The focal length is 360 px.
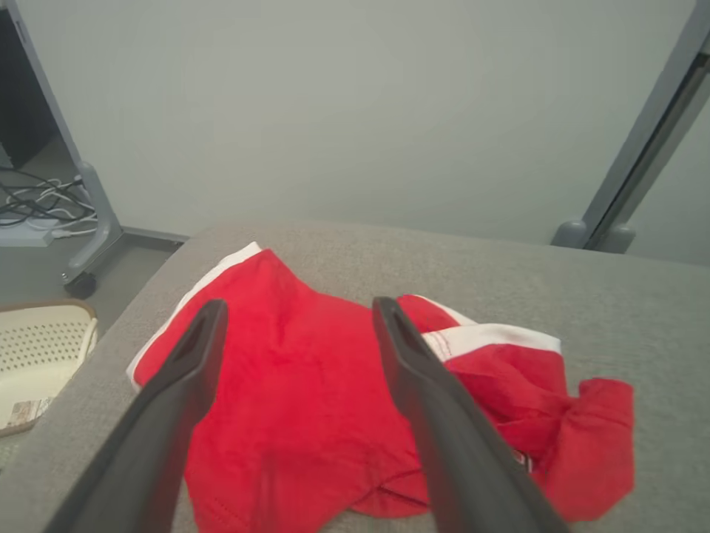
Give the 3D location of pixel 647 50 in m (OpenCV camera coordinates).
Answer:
(0.353, -0.261, 0.476)

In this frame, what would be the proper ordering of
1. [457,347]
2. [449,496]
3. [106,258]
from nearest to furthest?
[449,496] < [457,347] < [106,258]

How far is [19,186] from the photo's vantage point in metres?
1.038

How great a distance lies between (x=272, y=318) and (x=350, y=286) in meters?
0.092

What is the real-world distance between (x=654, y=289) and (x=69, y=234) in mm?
1171

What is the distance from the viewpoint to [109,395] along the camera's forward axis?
223 mm

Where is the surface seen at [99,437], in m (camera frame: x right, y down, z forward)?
(-0.158, 0.106, 0.201)

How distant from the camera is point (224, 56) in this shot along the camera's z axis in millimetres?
550

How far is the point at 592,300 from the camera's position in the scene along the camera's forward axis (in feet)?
1.007

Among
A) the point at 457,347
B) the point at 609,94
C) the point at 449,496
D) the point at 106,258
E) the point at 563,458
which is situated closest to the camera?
the point at 449,496

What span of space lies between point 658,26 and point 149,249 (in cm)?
99.4

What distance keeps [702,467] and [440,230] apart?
1.707 feet

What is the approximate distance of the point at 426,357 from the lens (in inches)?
3.29

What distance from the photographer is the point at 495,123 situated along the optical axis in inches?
21.99

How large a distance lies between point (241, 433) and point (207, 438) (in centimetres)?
1.6

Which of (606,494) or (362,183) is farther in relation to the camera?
(362,183)

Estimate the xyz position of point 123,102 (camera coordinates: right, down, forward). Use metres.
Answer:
(-0.424, -0.304, 0.627)

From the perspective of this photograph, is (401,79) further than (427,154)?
No

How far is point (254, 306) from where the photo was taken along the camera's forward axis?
23.1cm

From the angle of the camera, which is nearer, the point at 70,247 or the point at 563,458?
the point at 563,458

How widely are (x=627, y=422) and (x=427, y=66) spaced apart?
1.617ft

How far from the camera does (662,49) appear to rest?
0.473 metres

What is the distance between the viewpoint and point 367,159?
0.625 m
